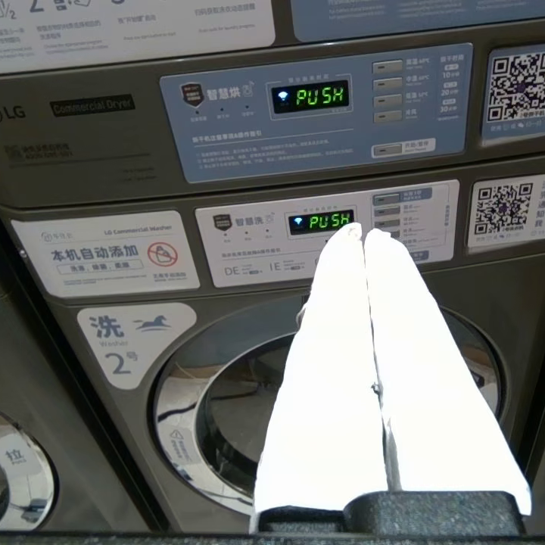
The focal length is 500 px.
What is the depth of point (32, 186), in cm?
49.2
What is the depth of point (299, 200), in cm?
51.8
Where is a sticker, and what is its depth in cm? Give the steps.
Pixel: (107, 254)
Opposite edges: (30, 259), (189, 250)
Span in the image = sqrt((189 - 30)^2 + (259 - 250)^2) = 159 px
True span: about 18.0 cm
Distance = focal length * true span / span in the image = 500 * 18.0 / 159 = 56.6 cm
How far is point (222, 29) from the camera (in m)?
0.41
